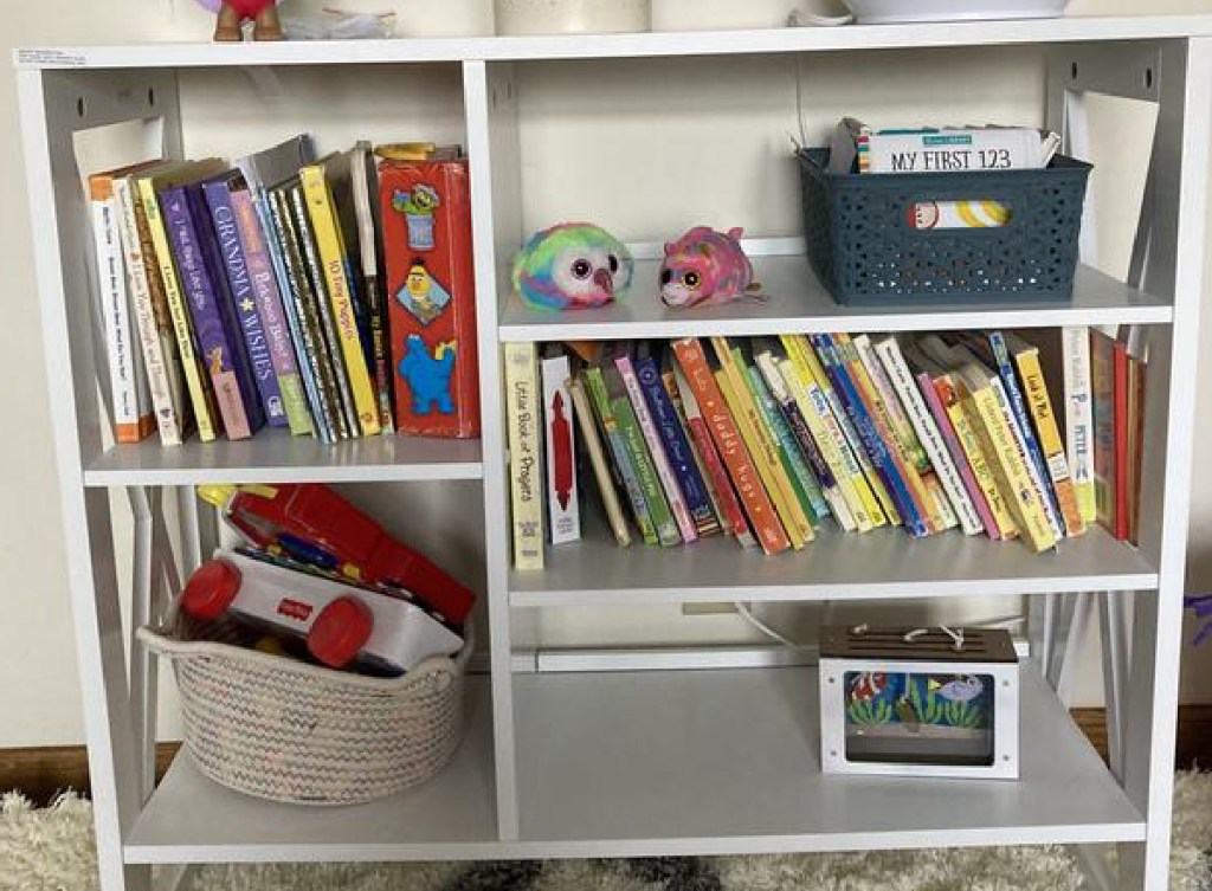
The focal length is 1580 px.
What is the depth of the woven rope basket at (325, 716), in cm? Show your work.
Edge pixels: (139, 639), (471, 651)
Real size ≈ 31.3 cm
Size in pixels = √((471 - 139)² + (651 - 639)²) = 332 px
Distance = focal length · real size / size in pixels = 1580 · 31.3 / 332 = 149.0 cm
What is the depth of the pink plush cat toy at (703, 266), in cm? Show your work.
Edge pixels: (658, 285), (759, 285)
Real size ≈ 8.9 cm
Size in pixels = 759 - 658 = 101 px
Distance = focal length · real size / size in pixels = 1580 · 8.9 / 101 = 139.2 cm
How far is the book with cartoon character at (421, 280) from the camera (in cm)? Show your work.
Edge pixels: (421, 159), (441, 436)
Real size ≈ 24.2 cm
Size in pixels = √((441 - 421)² + (436 - 159)²) = 278 px
Distance = focal length · real size / size in pixels = 1580 · 24.2 / 278 = 137.5 cm
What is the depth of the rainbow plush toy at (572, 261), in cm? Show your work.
Edge pixels: (512, 266), (633, 266)
Real size ≈ 10.6 cm
Size in pixels = 633 - 512 = 121 px
Distance = focal length · real size / size in pixels = 1580 · 10.6 / 121 = 138.4 cm
